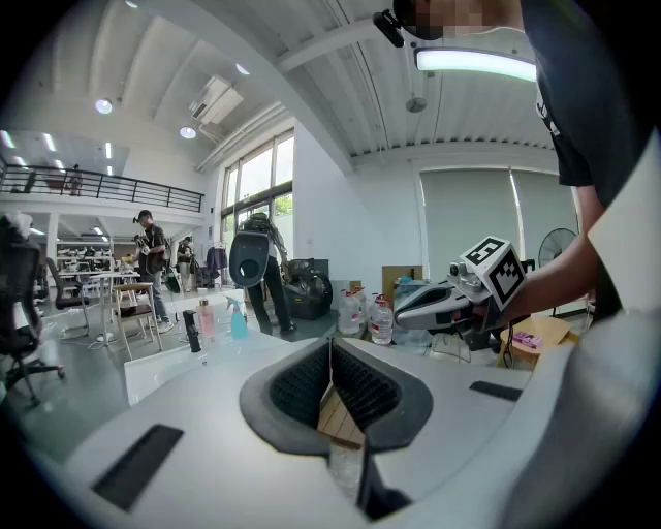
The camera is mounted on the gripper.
In this image, the depth of the spot at (x=440, y=190) is roughly 2.2 metres.
The depth of the spot at (x=265, y=176) is 4.1 metres.
The distance between the lens and the spot at (x=208, y=237) is 5.0 metres.
The camera sees the spot at (x=425, y=262) at a depth of 2.3 metres.
Of the pair the spot at (x=386, y=308) and the spot at (x=246, y=166), the one farther out is the spot at (x=246, y=166).
The picture puts the spot at (x=187, y=305) at a depth of 2.6 metres.
Straight-line distance, the spot at (x=386, y=308) to the spot at (x=208, y=237): 6.4 metres.
